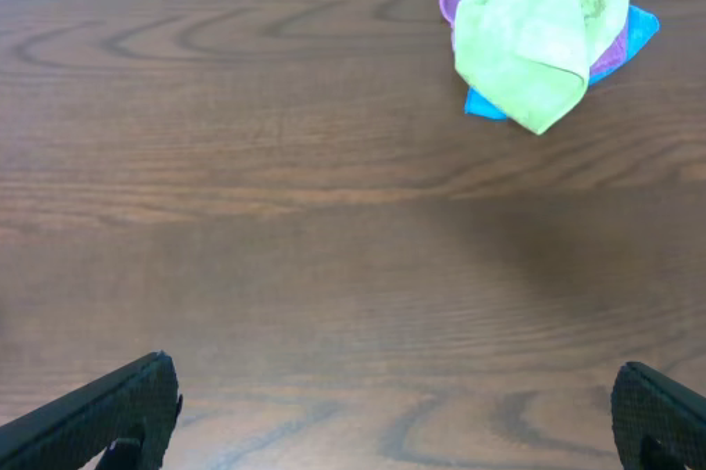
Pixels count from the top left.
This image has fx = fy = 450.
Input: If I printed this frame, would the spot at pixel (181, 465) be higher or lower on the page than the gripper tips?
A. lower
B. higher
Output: A
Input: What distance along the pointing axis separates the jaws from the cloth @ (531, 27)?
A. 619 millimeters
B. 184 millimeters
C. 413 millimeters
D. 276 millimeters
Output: C
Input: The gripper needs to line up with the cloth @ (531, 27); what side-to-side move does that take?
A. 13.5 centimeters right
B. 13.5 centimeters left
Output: A
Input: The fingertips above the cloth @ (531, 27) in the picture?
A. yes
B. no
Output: B
